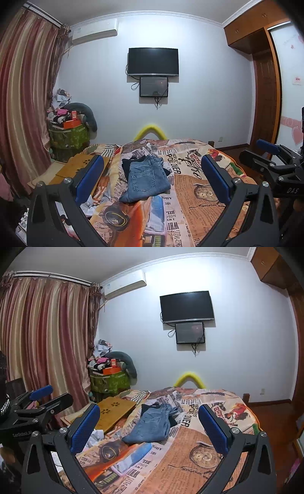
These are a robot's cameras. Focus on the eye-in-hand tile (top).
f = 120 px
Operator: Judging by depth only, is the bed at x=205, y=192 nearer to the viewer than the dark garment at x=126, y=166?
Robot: yes
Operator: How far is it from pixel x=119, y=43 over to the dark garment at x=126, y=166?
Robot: Around 174 centimeters, point to point.
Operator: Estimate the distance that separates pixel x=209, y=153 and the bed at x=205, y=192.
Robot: Best guess: 41 centimeters.
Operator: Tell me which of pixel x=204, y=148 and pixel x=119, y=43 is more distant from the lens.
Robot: Pixel x=119, y=43 is further.
